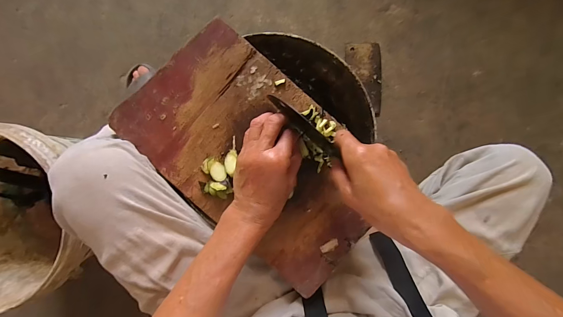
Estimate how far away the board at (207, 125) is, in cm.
39.0
